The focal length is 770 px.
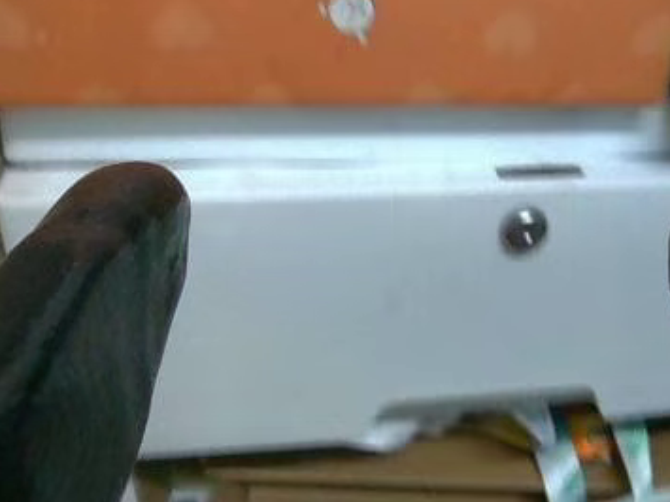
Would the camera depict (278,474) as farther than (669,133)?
Yes

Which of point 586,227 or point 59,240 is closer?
point 59,240

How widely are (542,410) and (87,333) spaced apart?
1.327ft

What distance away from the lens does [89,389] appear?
71 mm

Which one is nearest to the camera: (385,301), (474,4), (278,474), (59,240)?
(59,240)

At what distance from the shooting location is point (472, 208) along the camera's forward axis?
0.350 m

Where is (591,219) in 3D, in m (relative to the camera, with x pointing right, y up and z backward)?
(0.120, 0.015, -0.355)

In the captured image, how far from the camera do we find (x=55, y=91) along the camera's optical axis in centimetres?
31.6

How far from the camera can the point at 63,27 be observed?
29.9 centimetres

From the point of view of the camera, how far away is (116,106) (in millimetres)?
329

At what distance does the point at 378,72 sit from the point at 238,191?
3.24 inches

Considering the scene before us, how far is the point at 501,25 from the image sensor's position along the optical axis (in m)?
0.308

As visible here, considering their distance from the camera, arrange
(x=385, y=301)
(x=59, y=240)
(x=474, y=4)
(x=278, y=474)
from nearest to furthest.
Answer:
(x=59, y=240)
(x=474, y=4)
(x=385, y=301)
(x=278, y=474)

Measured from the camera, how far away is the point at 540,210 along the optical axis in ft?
1.155

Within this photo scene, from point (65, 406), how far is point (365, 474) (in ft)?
1.458

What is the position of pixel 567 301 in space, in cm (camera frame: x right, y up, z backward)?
(11.5, -2.4, -38.2)

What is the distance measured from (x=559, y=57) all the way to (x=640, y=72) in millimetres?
38

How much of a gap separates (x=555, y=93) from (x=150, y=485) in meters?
0.337

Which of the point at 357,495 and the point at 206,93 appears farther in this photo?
the point at 357,495

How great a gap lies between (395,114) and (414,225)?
5.2cm

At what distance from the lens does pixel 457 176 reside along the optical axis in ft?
1.159

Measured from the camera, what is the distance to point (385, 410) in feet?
1.382

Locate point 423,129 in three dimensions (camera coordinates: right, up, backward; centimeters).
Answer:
(4.0, 5.5, -34.5)
